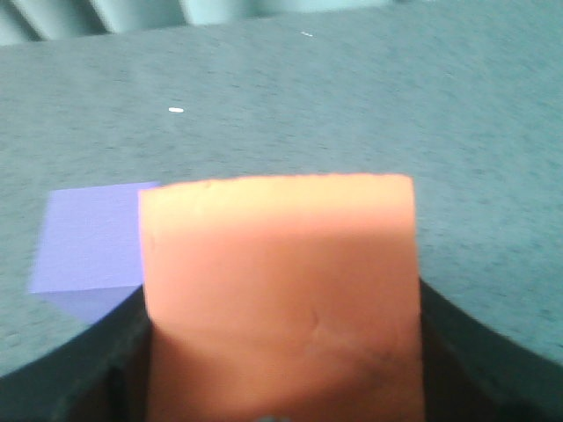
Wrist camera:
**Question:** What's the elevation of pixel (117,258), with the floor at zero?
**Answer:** Its height is 6.1 centimetres.

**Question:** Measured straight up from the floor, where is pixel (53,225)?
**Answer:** Its height is 6.0 centimetres.

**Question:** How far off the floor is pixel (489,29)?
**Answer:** It's 0.0 centimetres up.

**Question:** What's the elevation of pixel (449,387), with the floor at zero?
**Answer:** It's 17.0 centimetres up.

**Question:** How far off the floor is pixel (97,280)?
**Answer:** Its height is 6.1 centimetres.

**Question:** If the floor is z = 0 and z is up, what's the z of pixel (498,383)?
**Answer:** Its height is 18.1 centimetres.

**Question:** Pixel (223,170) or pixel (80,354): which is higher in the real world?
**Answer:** It's pixel (80,354).

